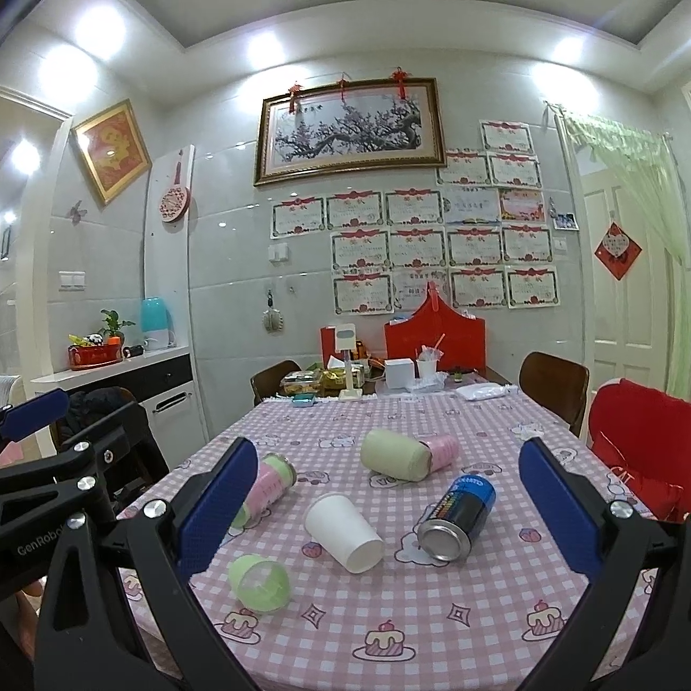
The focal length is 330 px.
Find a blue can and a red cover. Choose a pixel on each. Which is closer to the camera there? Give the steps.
Blue can: pixel (448, 531), depth ≈ 30.3 cm
Red cover: pixel (463, 344), depth ≈ 130.2 cm
Comparison: 30.3 < 130.2
Closer to the camera: blue can
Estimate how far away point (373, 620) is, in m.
0.237
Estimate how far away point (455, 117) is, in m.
1.366
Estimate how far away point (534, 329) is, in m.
1.490
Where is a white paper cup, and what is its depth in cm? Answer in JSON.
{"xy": [334, 521], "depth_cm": 33.0}
